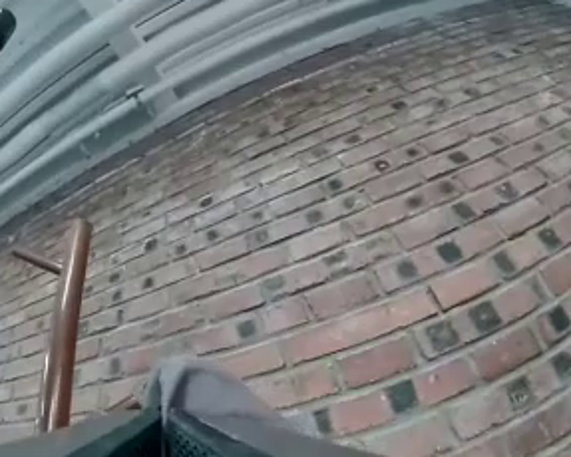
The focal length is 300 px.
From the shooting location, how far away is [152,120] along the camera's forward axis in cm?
107.6

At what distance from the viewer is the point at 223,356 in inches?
18.38

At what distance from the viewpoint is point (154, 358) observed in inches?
18.78

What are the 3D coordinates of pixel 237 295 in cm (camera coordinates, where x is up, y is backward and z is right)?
(-12.1, -54.2, -8.3)

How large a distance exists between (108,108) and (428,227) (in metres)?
1.059

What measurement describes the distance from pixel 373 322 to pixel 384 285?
67mm

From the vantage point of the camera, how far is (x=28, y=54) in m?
0.908

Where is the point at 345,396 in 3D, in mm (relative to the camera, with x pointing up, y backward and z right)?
(-227, -405, 96)

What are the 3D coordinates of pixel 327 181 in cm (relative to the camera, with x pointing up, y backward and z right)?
(10.0, -68.3, 9.1)

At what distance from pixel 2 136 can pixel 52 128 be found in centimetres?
41.5

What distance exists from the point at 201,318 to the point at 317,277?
0.218 meters

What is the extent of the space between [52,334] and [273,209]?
501 mm

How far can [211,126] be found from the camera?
0.985 meters

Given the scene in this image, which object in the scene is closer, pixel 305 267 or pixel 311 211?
pixel 305 267

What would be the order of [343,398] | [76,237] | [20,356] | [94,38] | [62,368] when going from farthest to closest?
1. [94,38]
2. [20,356]
3. [343,398]
4. [76,237]
5. [62,368]

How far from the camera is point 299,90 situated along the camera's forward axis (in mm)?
989

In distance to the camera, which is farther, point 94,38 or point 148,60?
point 148,60

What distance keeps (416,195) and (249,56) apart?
2.684 feet

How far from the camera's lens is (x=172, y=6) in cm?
107.3

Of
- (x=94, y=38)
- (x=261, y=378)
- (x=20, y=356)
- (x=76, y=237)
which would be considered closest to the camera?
(x=76, y=237)

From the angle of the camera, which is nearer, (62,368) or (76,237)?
(62,368)

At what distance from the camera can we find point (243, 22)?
37.39 inches

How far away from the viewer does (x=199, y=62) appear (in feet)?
3.162
